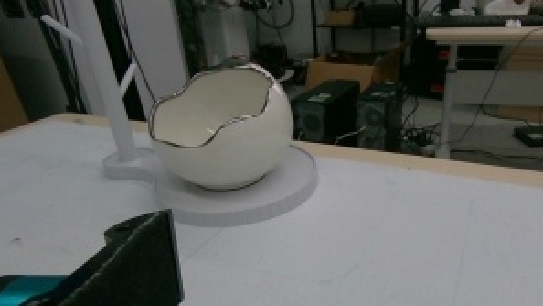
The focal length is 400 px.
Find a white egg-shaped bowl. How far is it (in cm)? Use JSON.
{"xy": [229, 92], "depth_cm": 41.2}
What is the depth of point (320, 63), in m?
2.639
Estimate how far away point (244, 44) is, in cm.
297.4
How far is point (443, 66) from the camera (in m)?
2.641
